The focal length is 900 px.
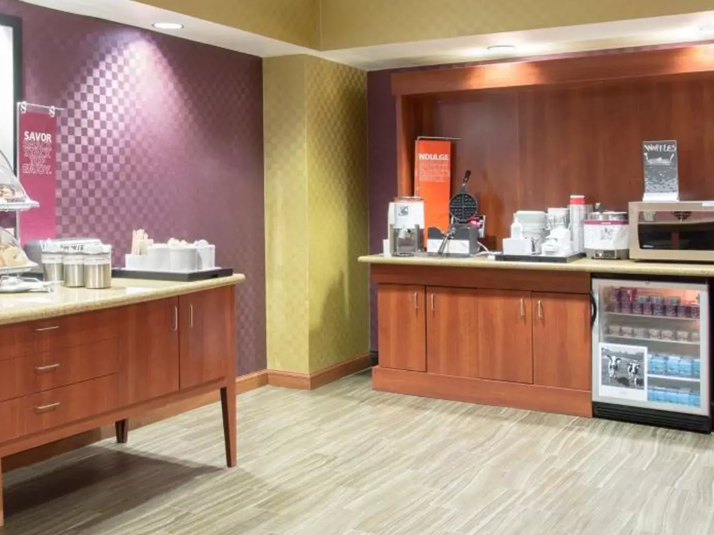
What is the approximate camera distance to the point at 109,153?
5.24 meters

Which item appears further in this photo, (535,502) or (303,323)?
(303,323)

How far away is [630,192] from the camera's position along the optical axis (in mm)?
6761

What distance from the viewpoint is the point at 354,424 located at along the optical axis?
5.68 m

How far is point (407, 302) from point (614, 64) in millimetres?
2089

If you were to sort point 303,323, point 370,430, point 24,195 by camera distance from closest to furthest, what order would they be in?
1. point 24,195
2. point 370,430
3. point 303,323

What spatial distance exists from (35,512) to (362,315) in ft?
13.3

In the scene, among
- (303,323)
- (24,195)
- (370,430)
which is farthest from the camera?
(303,323)

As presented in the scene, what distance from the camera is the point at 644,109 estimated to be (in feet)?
22.0

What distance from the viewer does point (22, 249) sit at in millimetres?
4538

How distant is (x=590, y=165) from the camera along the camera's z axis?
6.87 meters

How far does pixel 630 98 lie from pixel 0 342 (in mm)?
4919

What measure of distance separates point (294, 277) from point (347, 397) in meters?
0.98

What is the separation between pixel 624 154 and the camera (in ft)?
22.2

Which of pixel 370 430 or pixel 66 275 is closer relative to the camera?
pixel 66 275

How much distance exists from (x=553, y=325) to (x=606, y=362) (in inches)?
15.4

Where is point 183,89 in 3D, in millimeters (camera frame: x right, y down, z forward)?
(-1147, -1180, 5919)

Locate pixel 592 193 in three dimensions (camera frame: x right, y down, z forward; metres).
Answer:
(1.66, -0.52, 6.87)

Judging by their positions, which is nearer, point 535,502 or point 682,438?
point 535,502

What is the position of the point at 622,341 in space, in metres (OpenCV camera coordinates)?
(1.64, 0.47, 6.01)

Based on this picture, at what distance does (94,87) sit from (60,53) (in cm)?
30

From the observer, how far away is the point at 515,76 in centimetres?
672

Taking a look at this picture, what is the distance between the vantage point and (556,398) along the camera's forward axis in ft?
20.1
